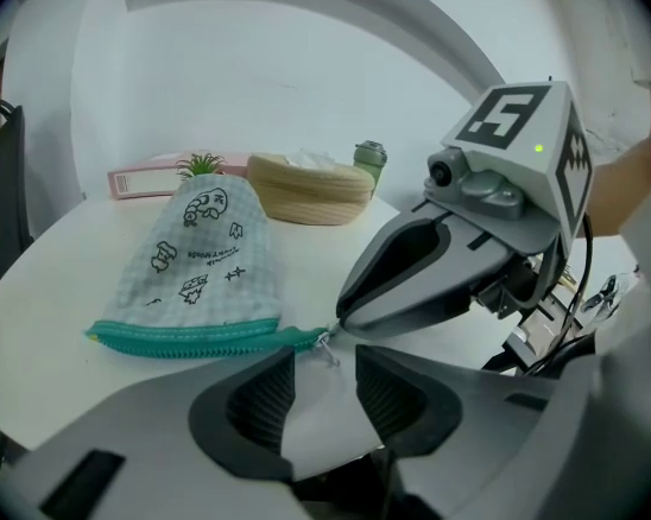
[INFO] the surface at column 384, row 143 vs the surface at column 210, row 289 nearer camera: The surface at column 210, row 289.
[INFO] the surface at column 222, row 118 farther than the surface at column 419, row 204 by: 27.4 cm.
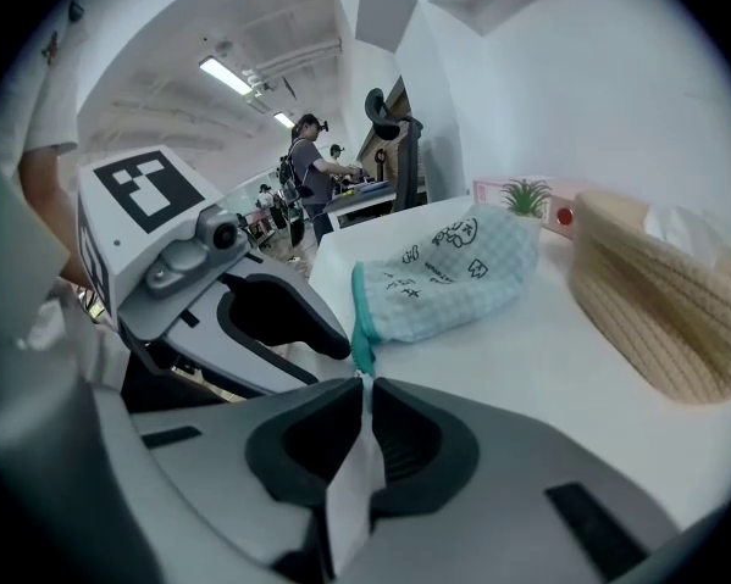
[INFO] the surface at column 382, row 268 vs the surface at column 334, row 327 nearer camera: The surface at column 334, row 327.
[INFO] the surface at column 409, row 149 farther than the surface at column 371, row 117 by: 7.6 cm.
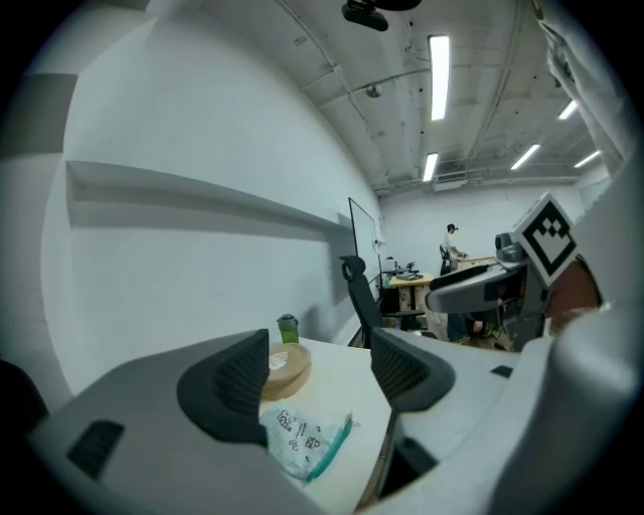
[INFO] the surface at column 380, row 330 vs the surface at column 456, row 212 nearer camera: The surface at column 380, row 330.
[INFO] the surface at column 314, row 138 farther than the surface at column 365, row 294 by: 24.4 cm.
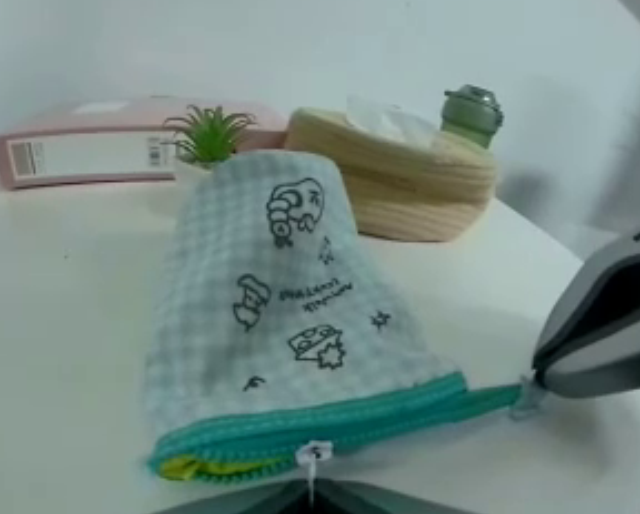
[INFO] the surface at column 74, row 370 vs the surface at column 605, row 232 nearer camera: The surface at column 74, row 370.
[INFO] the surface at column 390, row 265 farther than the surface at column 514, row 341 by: 5.4 cm.
